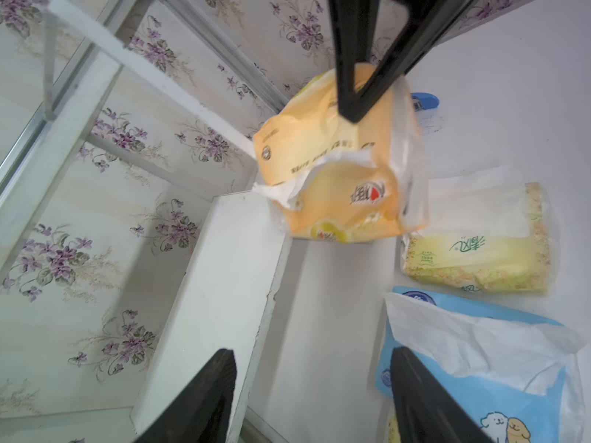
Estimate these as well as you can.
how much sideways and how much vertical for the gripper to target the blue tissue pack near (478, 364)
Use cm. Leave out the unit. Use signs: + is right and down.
(13, 9)

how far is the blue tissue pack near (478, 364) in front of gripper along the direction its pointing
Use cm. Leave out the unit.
6

